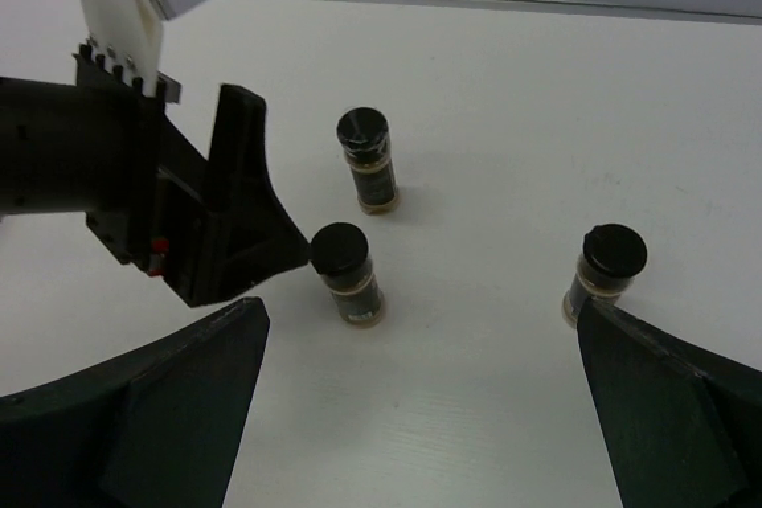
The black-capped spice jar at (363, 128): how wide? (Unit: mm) about 34 mm
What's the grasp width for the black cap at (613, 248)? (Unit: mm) about 39 mm
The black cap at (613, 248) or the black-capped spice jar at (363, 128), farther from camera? the black-capped spice jar
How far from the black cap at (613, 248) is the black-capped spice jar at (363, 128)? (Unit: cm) about 20.3 cm
